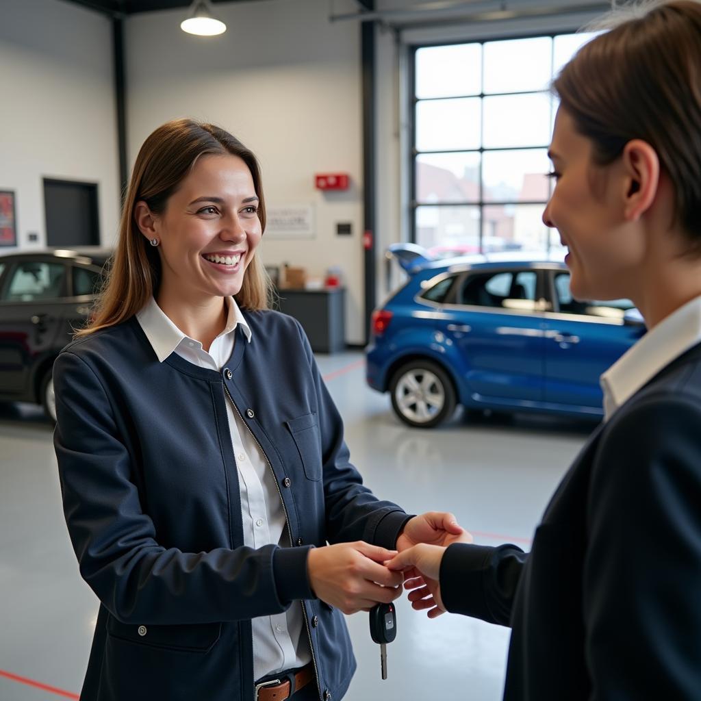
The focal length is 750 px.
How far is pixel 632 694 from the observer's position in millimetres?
683

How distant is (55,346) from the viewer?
5.75 m

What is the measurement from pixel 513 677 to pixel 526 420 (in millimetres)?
5429

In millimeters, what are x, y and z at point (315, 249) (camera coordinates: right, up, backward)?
(-494, 1416, -10484)

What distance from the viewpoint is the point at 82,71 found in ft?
35.8

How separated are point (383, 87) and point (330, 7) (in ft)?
4.29

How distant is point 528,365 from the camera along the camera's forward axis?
539 cm

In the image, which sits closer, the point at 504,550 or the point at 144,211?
the point at 504,550

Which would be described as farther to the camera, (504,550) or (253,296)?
(253,296)

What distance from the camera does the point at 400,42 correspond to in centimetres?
977

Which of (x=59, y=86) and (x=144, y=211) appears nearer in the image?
(x=144, y=211)

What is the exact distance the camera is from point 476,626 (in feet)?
9.77

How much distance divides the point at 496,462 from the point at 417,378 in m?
1.18

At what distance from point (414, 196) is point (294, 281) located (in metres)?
2.01

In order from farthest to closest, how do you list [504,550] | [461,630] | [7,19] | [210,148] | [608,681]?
[7,19] → [461,630] → [210,148] → [504,550] → [608,681]

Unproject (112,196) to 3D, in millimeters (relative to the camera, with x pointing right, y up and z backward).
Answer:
(-3718, 2412, -11688)

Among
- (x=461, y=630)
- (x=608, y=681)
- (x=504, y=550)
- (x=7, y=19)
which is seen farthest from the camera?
(x=7, y=19)

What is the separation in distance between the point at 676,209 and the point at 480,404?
5002 mm

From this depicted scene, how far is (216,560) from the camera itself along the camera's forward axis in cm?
124

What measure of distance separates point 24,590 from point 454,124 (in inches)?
324

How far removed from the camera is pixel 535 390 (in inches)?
213

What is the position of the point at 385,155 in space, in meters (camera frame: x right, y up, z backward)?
(0.46, 2.61, -10.01)

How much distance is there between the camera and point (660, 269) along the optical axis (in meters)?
0.79
